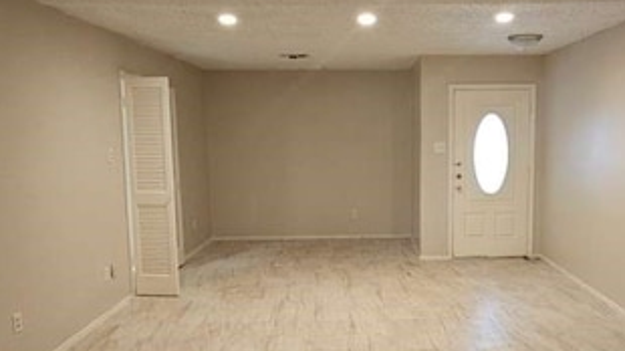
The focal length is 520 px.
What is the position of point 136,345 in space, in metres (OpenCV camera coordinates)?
(-1.22, 1.22, 3.89)

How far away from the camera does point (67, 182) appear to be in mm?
3957

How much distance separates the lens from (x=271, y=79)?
7287 mm

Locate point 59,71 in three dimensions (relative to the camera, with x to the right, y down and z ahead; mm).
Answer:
(-1706, -716, 3867)

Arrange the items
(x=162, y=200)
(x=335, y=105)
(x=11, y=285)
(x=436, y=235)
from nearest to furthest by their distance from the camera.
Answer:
(x=11, y=285) → (x=162, y=200) → (x=436, y=235) → (x=335, y=105)

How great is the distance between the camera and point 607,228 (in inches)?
164

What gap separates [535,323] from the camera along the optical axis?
385 cm

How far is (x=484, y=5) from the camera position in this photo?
3412 mm

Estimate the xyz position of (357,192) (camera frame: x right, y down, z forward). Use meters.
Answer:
(0.69, 0.24, 7.33)

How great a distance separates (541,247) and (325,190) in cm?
301

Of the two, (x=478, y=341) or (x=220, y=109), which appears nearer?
(x=478, y=341)

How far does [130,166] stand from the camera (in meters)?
4.93

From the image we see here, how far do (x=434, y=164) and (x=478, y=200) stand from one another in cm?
68

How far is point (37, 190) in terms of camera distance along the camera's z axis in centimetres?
360

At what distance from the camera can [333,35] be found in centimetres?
462

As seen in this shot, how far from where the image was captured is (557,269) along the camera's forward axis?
526 cm

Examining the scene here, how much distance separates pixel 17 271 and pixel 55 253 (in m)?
0.40

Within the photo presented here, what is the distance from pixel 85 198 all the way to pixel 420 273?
3.24 metres

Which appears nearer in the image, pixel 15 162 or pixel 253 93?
pixel 15 162

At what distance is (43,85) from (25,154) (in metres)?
0.50

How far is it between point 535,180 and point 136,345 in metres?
4.45

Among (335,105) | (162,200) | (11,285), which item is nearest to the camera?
(11,285)
